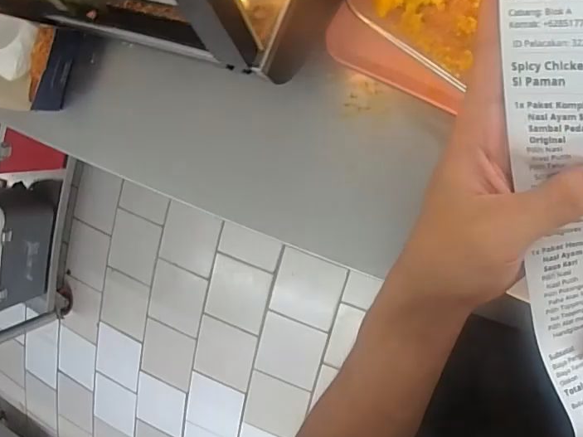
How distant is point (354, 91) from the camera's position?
0.545 meters

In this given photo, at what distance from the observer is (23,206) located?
144.1 centimetres

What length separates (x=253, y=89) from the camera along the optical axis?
58.7 centimetres

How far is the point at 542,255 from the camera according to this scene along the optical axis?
0.228 meters

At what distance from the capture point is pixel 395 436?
289 mm

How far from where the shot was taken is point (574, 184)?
0.615 feet

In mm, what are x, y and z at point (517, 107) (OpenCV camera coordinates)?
(94, -49, 199)

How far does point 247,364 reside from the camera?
62.84 inches

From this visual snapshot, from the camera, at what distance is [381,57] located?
52.5 centimetres

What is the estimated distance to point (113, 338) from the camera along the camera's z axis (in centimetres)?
174.6
